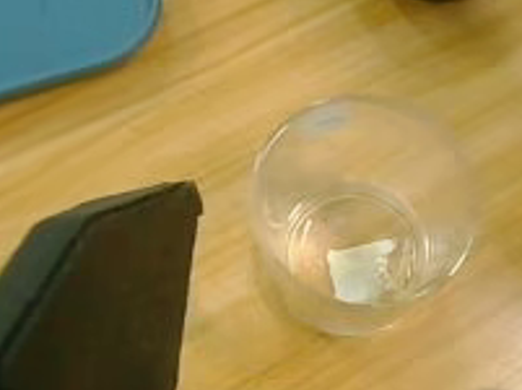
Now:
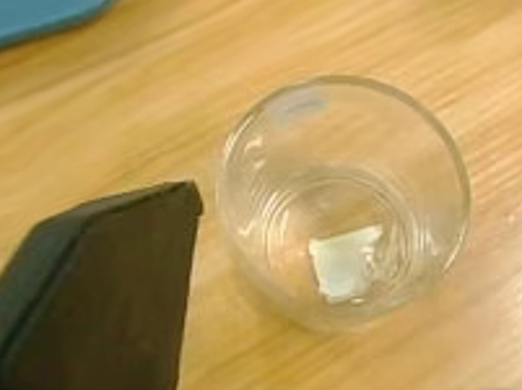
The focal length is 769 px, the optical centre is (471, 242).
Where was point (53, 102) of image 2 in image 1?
[80, 141]
